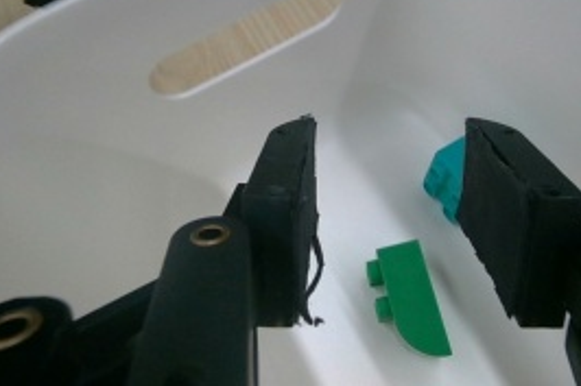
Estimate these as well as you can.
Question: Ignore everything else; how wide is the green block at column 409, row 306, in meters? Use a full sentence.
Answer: The real-world width of the green block at column 409, row 306 is close to 0.028 m.

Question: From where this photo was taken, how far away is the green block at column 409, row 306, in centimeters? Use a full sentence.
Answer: In this image, the depth of the green block at column 409, row 306 is roughly 21.6 cm.

